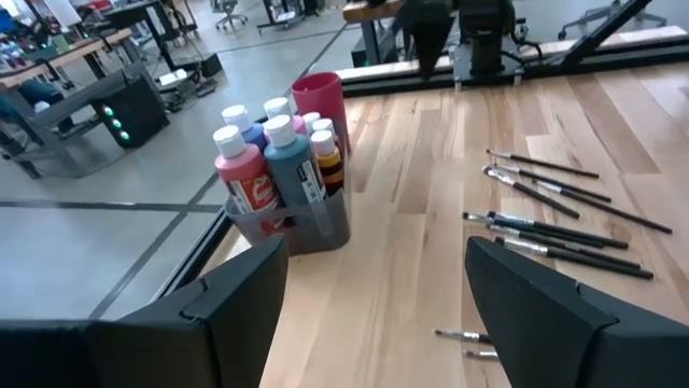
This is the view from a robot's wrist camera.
Query: Pretend the robot grabs the white cap seen at [278, 129] and brings it to the dark handle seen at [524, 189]. Does the gripper carry it left or right in the frame?
Result: right
Query: As seen in the frame, should the white cap seen at [278, 129] be carried up or down to reach the dark handle?
Result: down
Query: Is a 20 inches forward movement of the gripper going to undershoot the white cap seen at [278, 129] with the fingertips? Write 1 for yes and 0 for no.
Result: 0
